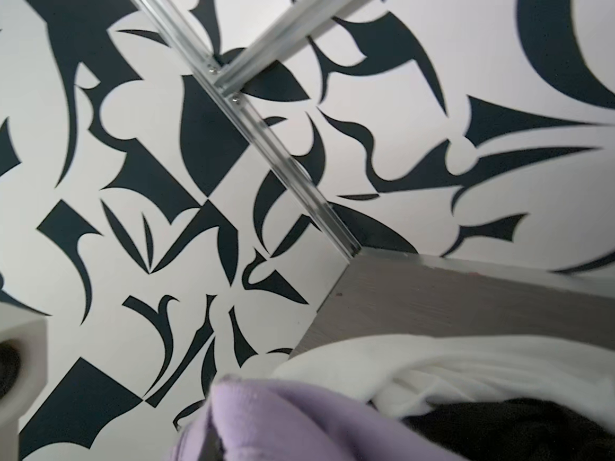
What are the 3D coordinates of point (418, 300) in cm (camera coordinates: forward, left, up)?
(58.8, -16.0, -10.2)

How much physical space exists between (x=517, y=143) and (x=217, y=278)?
1.545 feet

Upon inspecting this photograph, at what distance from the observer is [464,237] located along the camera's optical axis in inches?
22.80

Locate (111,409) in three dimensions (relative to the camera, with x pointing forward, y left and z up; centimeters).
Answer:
(54.1, 33.2, -28.6)

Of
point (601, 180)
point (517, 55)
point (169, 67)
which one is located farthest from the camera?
point (169, 67)

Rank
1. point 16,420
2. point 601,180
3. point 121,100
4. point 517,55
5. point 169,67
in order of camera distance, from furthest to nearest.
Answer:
point 169,67 > point 121,100 > point 601,180 > point 517,55 > point 16,420

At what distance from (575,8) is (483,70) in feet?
0.25

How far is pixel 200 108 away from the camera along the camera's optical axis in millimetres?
607

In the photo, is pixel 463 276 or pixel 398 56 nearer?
pixel 398 56

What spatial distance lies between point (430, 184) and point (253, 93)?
311 mm

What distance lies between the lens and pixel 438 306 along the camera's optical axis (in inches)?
22.06

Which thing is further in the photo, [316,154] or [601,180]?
[316,154]

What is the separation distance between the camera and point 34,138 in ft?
1.50

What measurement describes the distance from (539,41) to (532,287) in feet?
0.94

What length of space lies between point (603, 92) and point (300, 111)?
0.34 metres

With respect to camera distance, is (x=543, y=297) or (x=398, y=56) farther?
(x=543, y=297)

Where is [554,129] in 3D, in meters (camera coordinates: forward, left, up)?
(0.389, -0.222, 0.088)

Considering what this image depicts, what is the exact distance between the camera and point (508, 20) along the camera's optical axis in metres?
0.34

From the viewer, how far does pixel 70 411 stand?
1.649 feet

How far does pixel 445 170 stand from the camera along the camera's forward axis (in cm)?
50.4

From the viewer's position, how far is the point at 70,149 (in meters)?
0.49

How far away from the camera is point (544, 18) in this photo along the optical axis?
12.78 inches

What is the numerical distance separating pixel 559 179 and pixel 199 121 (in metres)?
0.50
